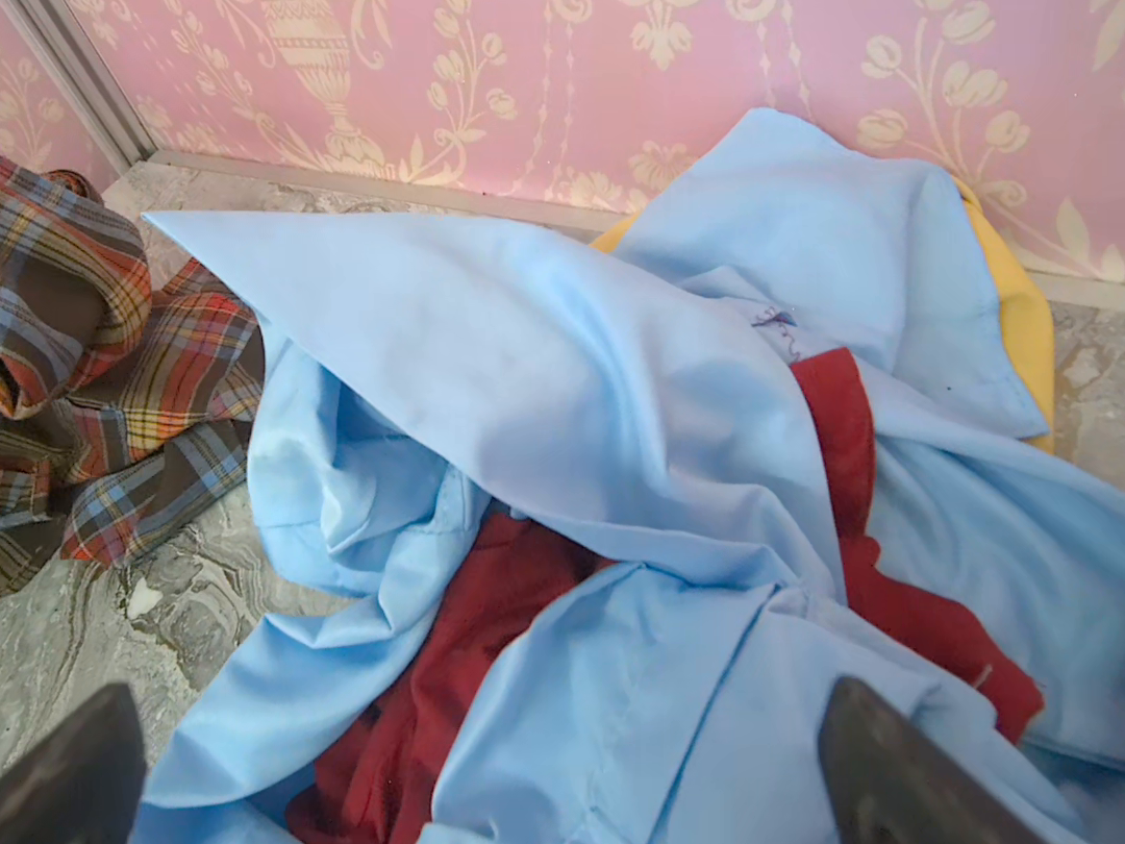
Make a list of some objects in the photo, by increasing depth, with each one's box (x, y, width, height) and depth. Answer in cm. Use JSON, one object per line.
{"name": "dark red cloth", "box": [792, 349, 252, 394], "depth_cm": 23.3}
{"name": "yellow cloth", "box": [593, 179, 461, 273], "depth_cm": 31.0}

